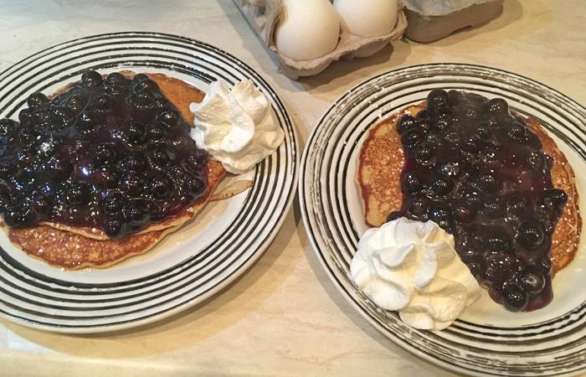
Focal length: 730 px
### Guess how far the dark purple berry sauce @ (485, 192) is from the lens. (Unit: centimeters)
Roughly 54.7 cm from the viewpoint.

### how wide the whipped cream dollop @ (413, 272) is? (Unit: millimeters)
About 88 mm.

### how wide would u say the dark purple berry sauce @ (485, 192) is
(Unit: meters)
0.129 m, roughly.

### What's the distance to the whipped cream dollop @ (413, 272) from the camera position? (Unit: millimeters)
It's 509 mm away.

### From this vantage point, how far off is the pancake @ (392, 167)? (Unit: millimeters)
Estimated at 585 mm.

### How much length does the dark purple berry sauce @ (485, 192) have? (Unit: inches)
It's 7.2 in long.

